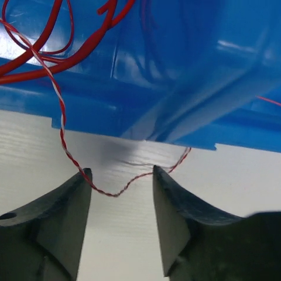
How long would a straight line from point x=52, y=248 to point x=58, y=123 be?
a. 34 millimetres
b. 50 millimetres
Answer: b.
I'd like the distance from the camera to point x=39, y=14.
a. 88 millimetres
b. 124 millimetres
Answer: b.
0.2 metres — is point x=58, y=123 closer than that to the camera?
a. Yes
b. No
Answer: a.
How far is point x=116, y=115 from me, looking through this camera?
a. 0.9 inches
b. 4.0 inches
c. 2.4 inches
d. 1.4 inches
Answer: b.
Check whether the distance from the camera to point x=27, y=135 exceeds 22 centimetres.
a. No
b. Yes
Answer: a.
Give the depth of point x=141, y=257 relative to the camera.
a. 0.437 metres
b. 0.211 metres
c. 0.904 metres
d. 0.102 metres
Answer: b.
